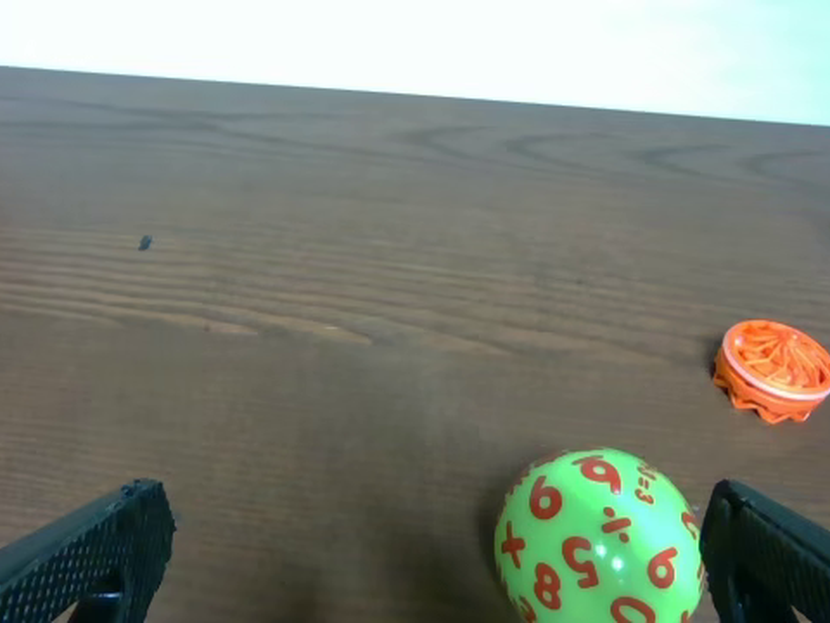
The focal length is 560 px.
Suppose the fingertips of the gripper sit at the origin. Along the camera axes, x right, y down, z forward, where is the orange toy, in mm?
(166, -8, 171)
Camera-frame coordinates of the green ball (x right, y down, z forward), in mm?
(48, 61, 158)
